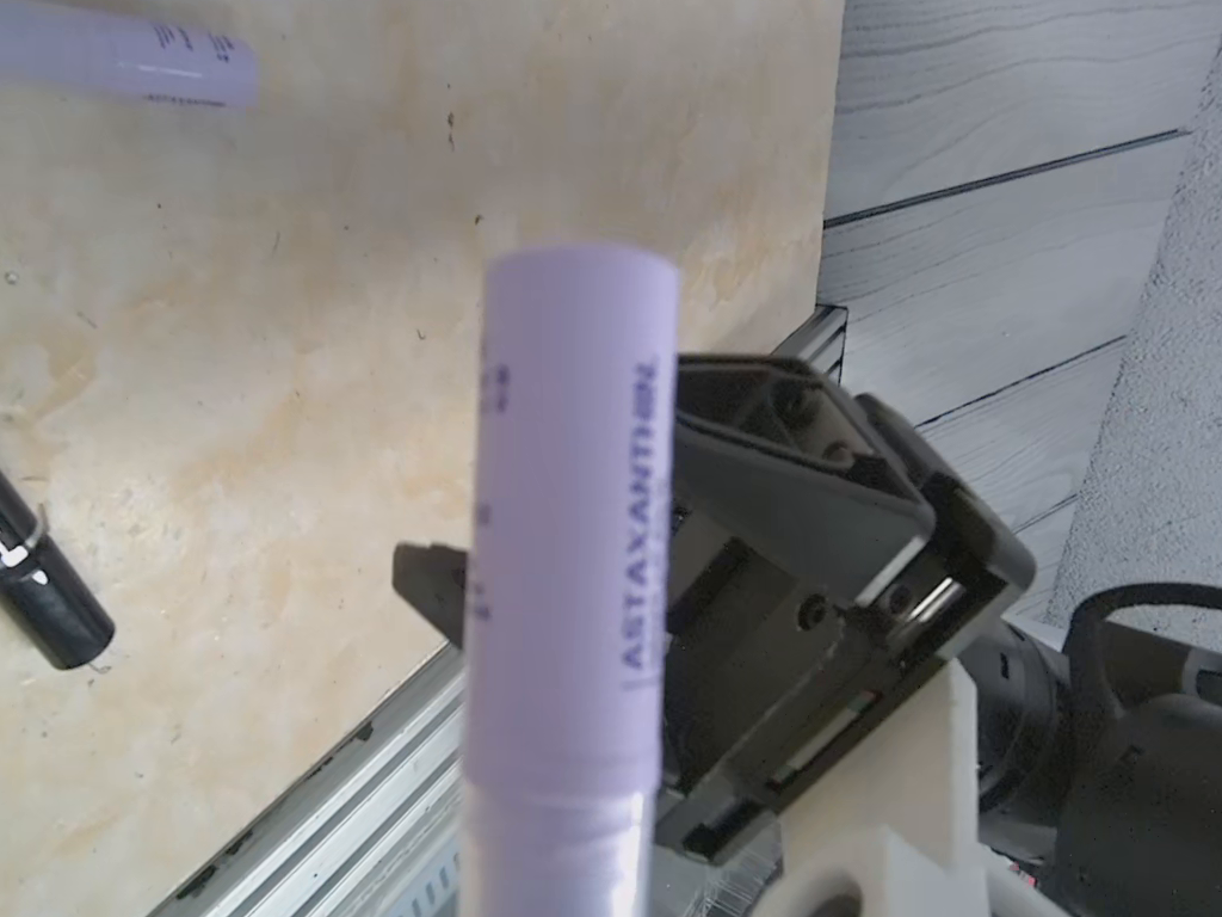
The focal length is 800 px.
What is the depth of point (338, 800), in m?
0.361
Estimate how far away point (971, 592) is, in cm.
15.4
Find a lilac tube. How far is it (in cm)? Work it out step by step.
Pixel: (560, 504)
Opposite edges: (465, 740), (659, 748)
Size in the image = sqrt((659 - 465)**2 + (748 - 740)**2) = 194 px
Real size ~ 1.6 cm
Depth = focal length * real size / size in the image = 800 * 1.6 / 194 = 6.6 cm
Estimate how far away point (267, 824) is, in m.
0.330
